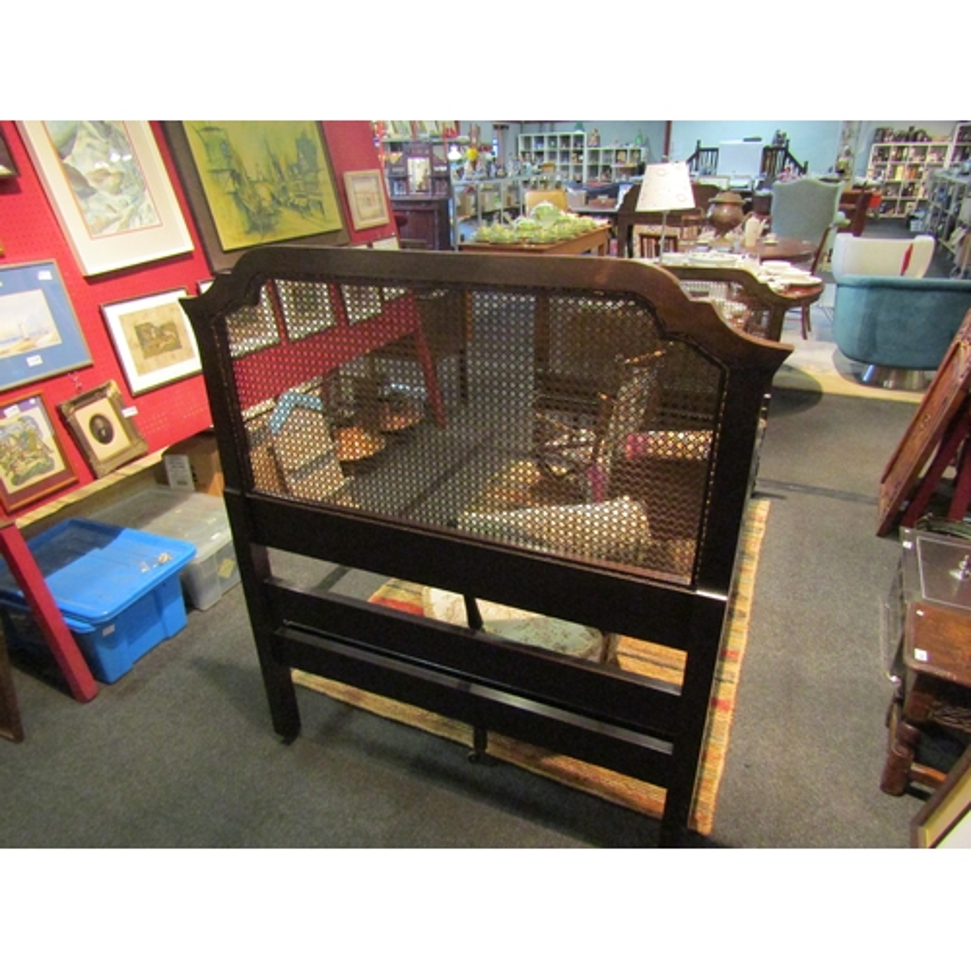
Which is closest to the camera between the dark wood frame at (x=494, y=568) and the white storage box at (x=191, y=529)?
the dark wood frame
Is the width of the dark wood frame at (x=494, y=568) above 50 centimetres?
yes
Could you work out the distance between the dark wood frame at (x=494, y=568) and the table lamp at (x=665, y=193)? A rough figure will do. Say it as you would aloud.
three hundred seven centimetres
